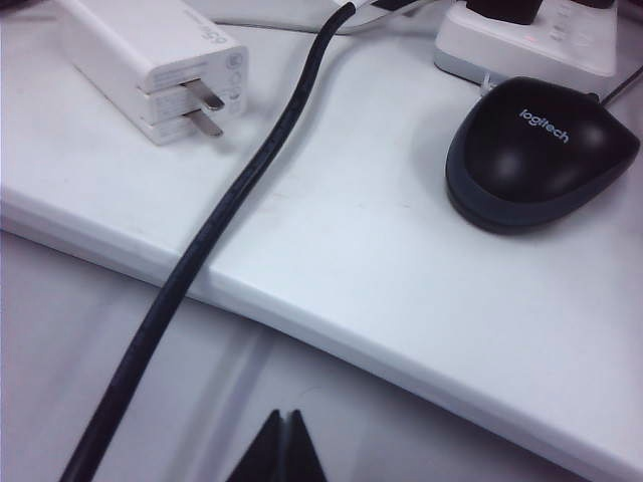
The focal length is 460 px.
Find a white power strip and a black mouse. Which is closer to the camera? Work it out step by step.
White power strip: pixel (522, 41), depth ≈ 23.2 cm
Black mouse: pixel (538, 151), depth ≈ 16.5 cm
Comparison: 16.5 < 23.2
Answer: black mouse
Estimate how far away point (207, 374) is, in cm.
14.4
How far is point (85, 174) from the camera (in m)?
0.157
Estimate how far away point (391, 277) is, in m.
0.153
